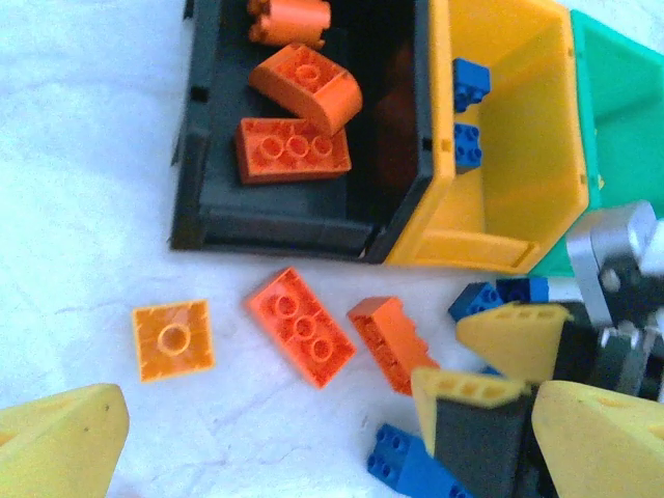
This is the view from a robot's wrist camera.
An instruction says 'move ___ from the orange brick @ (171,332) to reach the blue brick @ (478,298)' in the camera's view. Which word would make it wrong, right or left?
(A) left (B) right
A
Dragging both straight at the camera, does the orange brick @ (171,332) reach it before the blue brick @ (478,298)?
(A) no (B) yes
B
Which direction should the blue brick @ (478,298) be pushed, toward the camera or away from the camera, so it ends up the same distance from the lens as the orange brick @ (171,332)?
(A) toward the camera (B) away from the camera
A
Sweeping a vertical line from the image's left edge toward its right, would it reach the orange brick @ (171,332) before the blue brick @ (478,298)?
(A) no (B) yes
B
Swinging the camera to the left, is the yellow-orange bin @ (496,217) lost from view later or earlier than the middle of the current shot?
(A) later (B) earlier
B
